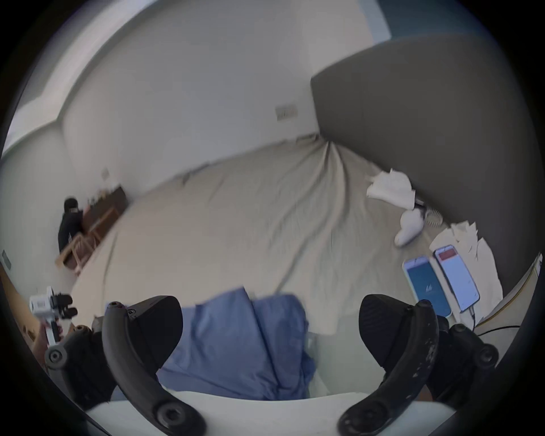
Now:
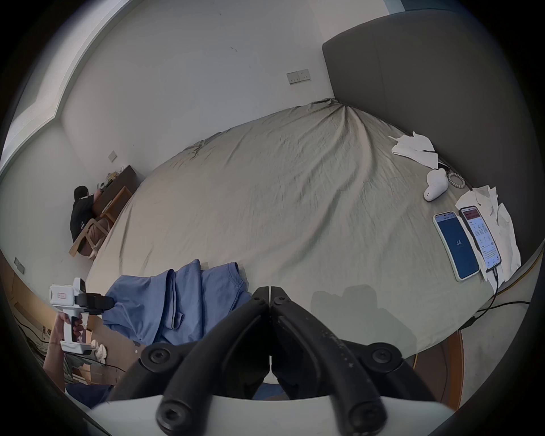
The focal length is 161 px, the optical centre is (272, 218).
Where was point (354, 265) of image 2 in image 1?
[313, 313]
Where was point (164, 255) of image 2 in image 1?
[147, 284]
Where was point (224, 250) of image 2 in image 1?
[198, 289]
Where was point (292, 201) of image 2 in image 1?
[262, 247]
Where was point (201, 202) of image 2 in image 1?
[181, 238]
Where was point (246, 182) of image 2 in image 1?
[224, 222]
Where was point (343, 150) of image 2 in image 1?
[318, 193]
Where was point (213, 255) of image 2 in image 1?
[188, 293]
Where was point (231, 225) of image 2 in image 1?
[206, 266]
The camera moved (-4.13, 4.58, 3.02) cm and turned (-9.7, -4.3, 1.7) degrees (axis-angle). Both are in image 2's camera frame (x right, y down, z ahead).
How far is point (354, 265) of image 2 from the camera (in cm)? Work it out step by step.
Match in image 1: (313, 313)
Lens distortion: too large to triangulate
Depth by eye ~ 24.3 cm
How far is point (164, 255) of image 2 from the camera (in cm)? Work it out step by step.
Match in image 1: (147, 284)
Lens distortion: too large to triangulate
Depth by eye ~ 41.8 cm
